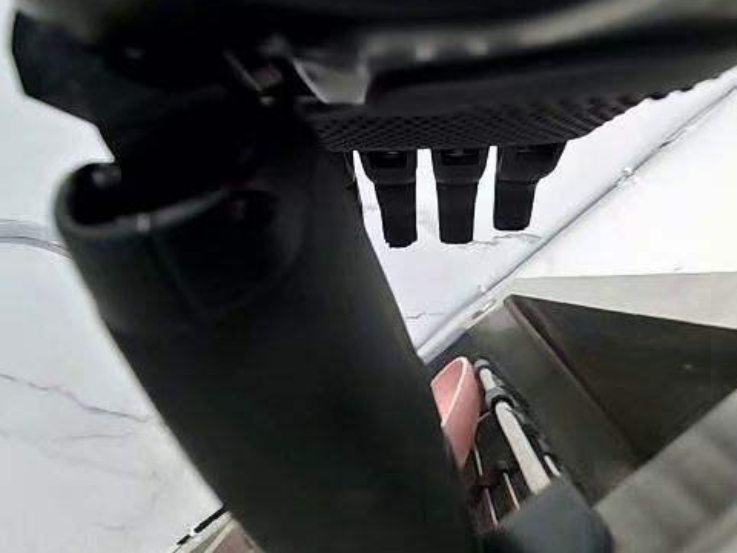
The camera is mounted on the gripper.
Okay, the spot at (403, 291) versus the spot at (375, 311): which one's closer to the camera?
[A] the spot at (403, 291)
[B] the spot at (375, 311)

[B] the spot at (375, 311)

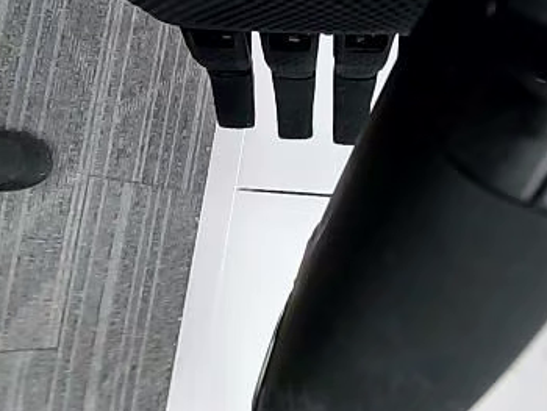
Okay, the spot at (53, 183) versus the spot at (368, 285): which one's closer to the camera?
[A] the spot at (368, 285)
[B] the spot at (53, 183)

[A] the spot at (368, 285)

